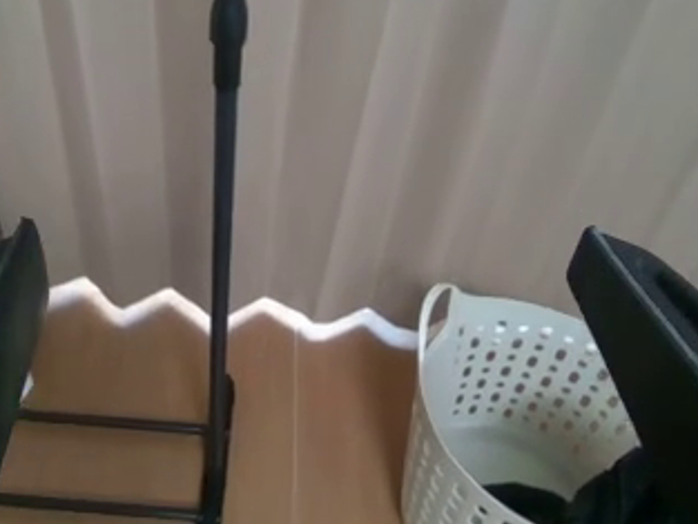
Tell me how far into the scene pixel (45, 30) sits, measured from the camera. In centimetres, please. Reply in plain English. The estimated depth of pixel (45, 30) from the camera is 101.4 cm.
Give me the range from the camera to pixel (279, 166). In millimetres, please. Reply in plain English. From where the picture was taken, pixel (279, 166) is about 1249 mm away.
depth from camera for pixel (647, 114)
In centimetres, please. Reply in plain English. From the lens, pixel (647, 114) is about 119.0 cm away.
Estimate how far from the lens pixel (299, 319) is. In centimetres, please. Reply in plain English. The depth of pixel (299, 319) is 146.9 cm.
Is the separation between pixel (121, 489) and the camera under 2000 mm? yes
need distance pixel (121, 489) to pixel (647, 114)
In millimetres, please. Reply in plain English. The Euclidean distance from pixel (121, 489) to pixel (647, 114) measures 1026 mm.
